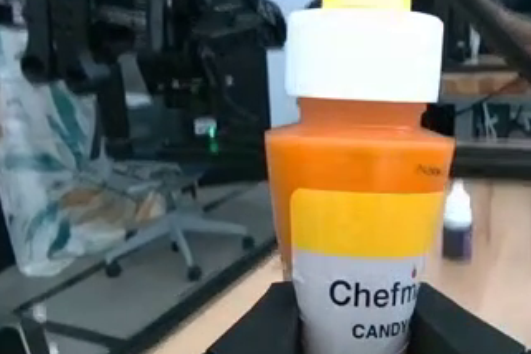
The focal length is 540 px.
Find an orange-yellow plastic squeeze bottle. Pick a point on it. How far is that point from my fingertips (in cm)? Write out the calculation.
Where the fingertips would meet: at (361, 312), depth ≈ 10.9 cm
Orange-yellow plastic squeeze bottle: at (356, 164), depth ≈ 8.4 cm
Ahead = object depth - fingertip depth = 8.4 - 10.9 = -2.5 cm
Right of the fingertips ≈ -0.3 cm
Down from the fingertips ≈ -2.7 cm
Total distance = √(ahead² + right² + down²) = √((-2.5)² + (-0.3)² + (-2.7)²) = 3.7 cm
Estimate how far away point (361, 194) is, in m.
0.085
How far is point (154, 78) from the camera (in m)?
0.612
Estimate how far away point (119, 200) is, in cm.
271.7
